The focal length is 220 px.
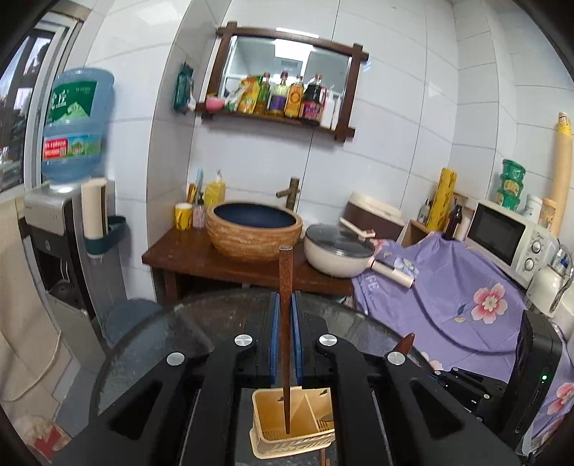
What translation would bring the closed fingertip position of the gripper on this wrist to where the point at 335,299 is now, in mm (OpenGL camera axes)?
(182, -183, -662)

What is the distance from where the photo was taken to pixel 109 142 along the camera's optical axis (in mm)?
558

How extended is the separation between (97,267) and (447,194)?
5.336 feet

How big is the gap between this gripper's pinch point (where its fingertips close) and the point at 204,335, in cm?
41.2

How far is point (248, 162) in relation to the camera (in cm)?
101.9

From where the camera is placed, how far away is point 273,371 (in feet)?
0.221

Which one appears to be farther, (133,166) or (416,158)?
(416,158)

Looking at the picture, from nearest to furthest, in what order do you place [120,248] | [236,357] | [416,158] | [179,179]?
1. [236,357]
2. [120,248]
3. [179,179]
4. [416,158]

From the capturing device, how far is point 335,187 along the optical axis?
109.1cm

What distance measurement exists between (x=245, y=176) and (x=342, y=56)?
2.725 feet

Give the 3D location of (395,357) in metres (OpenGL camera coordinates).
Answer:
(0.040, -0.043, -0.066)

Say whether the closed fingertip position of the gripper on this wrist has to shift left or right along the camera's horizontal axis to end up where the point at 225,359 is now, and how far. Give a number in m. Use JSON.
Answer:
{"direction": "left", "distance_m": 0.021}

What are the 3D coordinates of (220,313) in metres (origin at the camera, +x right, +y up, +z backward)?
(-0.170, -0.187, -0.530)

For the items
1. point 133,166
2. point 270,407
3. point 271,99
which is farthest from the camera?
point 271,99

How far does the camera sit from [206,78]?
2.677ft

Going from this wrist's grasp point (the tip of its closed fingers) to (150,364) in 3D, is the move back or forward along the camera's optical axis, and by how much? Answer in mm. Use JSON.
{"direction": "forward", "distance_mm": 197}

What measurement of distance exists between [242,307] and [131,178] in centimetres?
59.7

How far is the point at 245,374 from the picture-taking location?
0.213ft

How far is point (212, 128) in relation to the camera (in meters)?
0.938

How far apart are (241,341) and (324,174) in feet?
3.521

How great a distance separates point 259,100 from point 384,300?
983 millimetres

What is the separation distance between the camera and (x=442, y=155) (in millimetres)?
1027

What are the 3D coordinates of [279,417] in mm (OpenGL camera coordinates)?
(-10, -250, -239)

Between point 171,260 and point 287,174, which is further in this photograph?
point 287,174

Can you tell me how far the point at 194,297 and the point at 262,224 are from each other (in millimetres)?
509

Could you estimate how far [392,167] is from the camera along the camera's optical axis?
1.058 metres

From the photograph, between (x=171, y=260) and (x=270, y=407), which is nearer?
(x=270, y=407)
